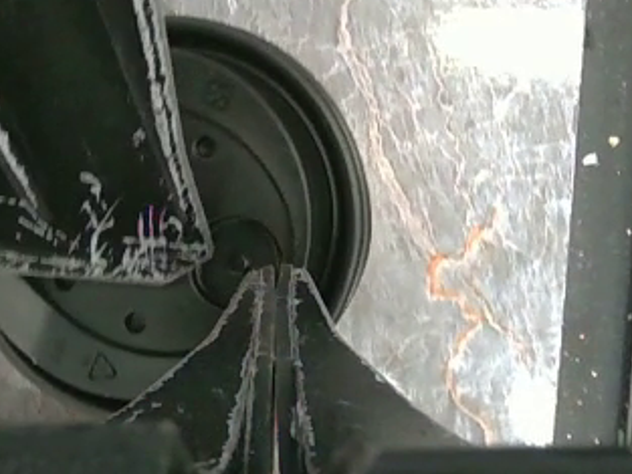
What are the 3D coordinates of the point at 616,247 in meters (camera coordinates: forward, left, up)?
(0.246, -0.092, -0.003)

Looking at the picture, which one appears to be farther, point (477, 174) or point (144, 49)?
point (477, 174)

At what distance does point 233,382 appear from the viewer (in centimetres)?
9.3

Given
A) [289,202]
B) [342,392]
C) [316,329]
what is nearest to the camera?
[342,392]

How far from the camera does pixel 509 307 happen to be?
250 mm

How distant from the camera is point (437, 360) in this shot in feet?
0.84

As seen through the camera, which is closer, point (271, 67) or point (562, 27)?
point (271, 67)

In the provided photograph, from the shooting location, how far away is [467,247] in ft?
0.82

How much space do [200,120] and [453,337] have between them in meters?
0.13

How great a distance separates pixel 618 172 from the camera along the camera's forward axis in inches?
9.62

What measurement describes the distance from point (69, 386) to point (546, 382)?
150 mm

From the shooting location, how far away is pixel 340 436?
0.251 feet

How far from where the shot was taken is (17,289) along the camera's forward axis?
6.20 inches

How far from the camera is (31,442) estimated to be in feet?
0.11

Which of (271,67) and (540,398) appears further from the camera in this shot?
(540,398)

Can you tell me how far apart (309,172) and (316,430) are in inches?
3.27

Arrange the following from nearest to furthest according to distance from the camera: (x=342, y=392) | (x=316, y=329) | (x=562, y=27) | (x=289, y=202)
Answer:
(x=342, y=392)
(x=316, y=329)
(x=289, y=202)
(x=562, y=27)

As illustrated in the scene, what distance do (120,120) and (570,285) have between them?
0.18 meters

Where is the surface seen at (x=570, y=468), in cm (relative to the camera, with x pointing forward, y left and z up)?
(3.4, -1.0, -1.0)

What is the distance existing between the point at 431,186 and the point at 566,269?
4.8 cm

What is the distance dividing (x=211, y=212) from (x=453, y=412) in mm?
133

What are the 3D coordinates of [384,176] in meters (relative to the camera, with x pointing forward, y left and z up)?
(0.253, -0.022, 0.020)

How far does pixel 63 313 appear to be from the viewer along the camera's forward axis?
15.9 cm
